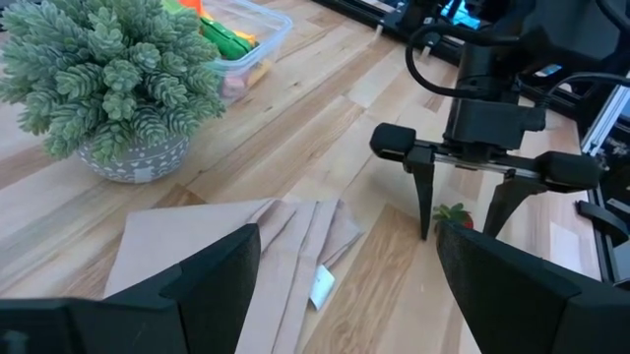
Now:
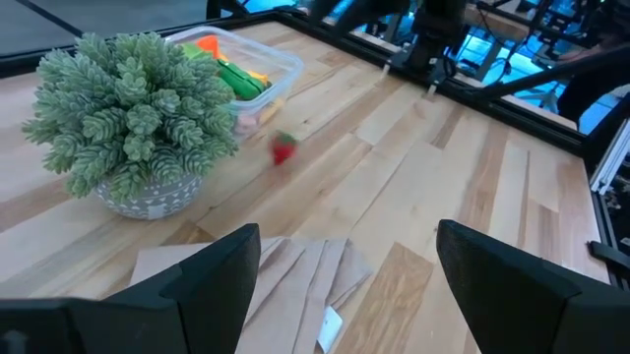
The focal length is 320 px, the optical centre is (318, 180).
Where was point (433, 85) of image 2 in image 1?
[427, 46]
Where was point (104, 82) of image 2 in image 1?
[76, 34]
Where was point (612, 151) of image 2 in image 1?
[605, 113]
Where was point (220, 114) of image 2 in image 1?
[205, 71]
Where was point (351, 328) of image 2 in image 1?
[343, 286]
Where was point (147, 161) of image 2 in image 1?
[129, 120]
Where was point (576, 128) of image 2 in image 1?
[570, 90]
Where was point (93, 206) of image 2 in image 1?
[78, 169]
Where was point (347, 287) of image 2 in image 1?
[339, 247]
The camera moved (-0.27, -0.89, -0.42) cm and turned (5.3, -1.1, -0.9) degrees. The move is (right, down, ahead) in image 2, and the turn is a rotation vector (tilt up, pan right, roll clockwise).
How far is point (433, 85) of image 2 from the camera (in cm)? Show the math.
In image 1: (427, 46)
Lens distortion: small
Without the rotation = (427, 46) rotated by (-5.3, 1.1, 0.9) degrees = (432, 81)
Disparity in y = 81 - 85 = -4 px, too small to triangulate
Depth by eye ≈ 65.1 cm
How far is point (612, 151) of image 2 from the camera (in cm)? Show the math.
In image 1: (605, 113)
Lens distortion: small
Without the rotation = (605, 113) rotated by (-5.3, 1.1, 0.9) degrees = (613, 147)
Disparity in y = 147 - 151 = -4 px, too small to triangulate
Depth by eye ≈ 51.7 cm
